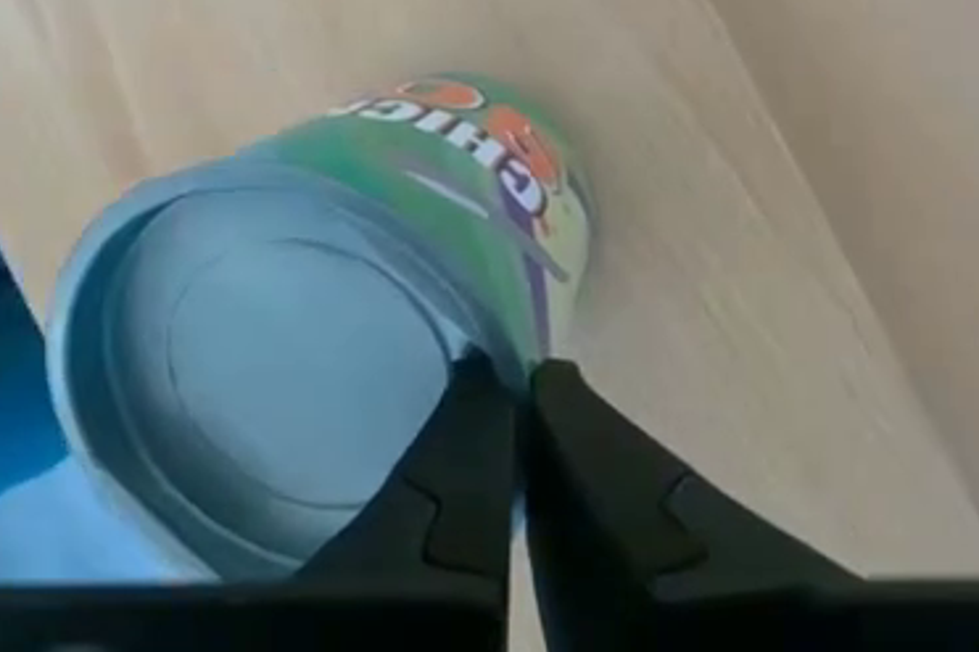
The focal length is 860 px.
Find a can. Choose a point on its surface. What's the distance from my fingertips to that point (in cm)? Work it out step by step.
Where the fingertips would meet: at (525, 392), depth: about 10.9 cm
Can: at (283, 286), depth: about 11.4 cm
Ahead = object depth - fingertip depth = 11.4 - 10.9 = 0.5 cm
Right of the fingertips: about -3.2 cm
Down from the fingertips: about -1.3 cm
Distance = sqrt(ahead^2 + right^2 + down^2) = sqrt(0.5^2 + (-3.2)^2 + (-1.3)^2) = 3.5 cm
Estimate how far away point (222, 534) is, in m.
0.125
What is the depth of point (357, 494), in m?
0.120
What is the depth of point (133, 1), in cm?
21.1
